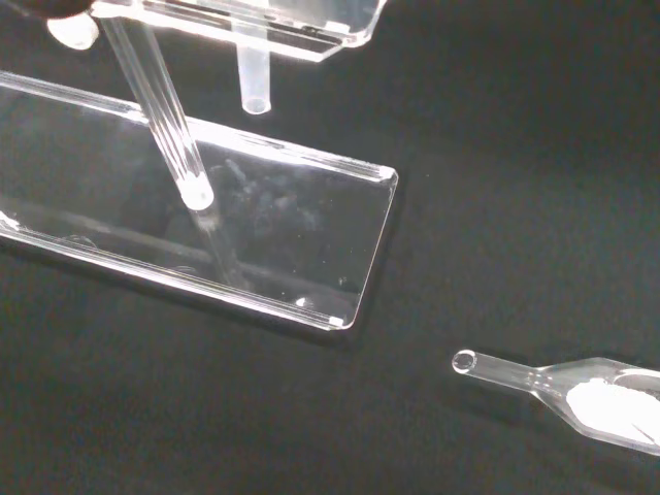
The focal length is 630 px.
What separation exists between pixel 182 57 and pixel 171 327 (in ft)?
0.574

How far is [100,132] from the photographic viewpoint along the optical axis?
0.364 m

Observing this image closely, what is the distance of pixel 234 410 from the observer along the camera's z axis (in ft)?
0.970

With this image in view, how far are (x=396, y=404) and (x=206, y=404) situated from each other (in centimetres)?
8.9

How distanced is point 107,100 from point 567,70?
274mm

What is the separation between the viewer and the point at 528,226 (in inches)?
13.20

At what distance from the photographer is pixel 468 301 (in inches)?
12.50

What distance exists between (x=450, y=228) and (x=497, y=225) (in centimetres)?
2.5

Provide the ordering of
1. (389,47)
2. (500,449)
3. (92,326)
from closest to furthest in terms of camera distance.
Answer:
(500,449) < (92,326) < (389,47)

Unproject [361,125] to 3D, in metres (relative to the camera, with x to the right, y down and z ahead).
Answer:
(0.017, -0.072, 0.366)

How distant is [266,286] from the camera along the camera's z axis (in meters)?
0.321

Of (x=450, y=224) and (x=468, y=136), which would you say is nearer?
(x=450, y=224)

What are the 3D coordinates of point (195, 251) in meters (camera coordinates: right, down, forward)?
(-0.072, 0.001, 0.330)

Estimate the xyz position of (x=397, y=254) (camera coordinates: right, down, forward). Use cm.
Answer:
(3.4, 0.3, 32.9)

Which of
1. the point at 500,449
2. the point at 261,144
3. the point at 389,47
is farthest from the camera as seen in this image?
the point at 389,47

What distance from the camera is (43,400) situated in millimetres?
299

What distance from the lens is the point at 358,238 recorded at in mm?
332

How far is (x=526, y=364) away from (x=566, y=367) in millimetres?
18

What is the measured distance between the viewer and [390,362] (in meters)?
0.304

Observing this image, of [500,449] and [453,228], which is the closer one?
[500,449]

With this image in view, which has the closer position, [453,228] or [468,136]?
[453,228]

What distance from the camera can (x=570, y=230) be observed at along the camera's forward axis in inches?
13.16

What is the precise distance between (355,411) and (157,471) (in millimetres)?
93
